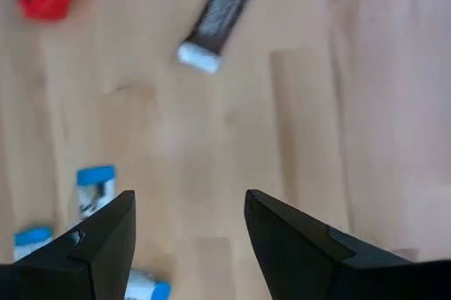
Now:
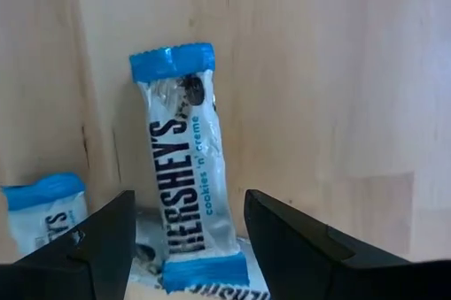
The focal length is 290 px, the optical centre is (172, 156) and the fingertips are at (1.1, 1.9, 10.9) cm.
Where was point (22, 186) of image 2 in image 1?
[23, 233]
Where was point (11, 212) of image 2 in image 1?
[17, 247]
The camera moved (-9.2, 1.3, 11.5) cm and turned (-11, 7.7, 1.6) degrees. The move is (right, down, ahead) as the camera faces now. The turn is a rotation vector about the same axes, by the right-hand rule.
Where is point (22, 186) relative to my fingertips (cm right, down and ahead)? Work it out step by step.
Match in image 1: (23, 233)
Lens distortion: too large to triangulate
Depth: about 11.3 cm
Right of the camera = (x - centre x) * depth / focal length = (22 - 172) * 11.3 / 290 = -5.8 cm
Down from the camera = (y - centre y) * depth / focal length = (186 - 156) * 11.3 / 290 = 1.2 cm
Offset = (right, down, depth) - fingertips = (-5.8, 1.2, 11.3) - (1.1, 1.9, 10.9) = (-6.9, -0.7, 0.4) cm
Between the fingers? no
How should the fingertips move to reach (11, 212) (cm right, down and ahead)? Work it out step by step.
Match in image 1: (17, 247)
Lens distortion: small, but the shift is too small to rely on once the turn is undone
Depth: about 11.3 cm
Right of the camera = (x - centre x) * depth / focal length = (11 - 172) * 11.3 / 290 = -6.3 cm
Down from the camera = (y - centre y) * depth / focal length = (212 - 156) * 11.3 / 290 = 2.2 cm
Offset = (right, down, depth) - fingertips = (-6.3, 2.2, 11.3) - (1.1, 1.9, 10.9) = (-7.4, 0.3, 0.4) cm
Between the fingers? no
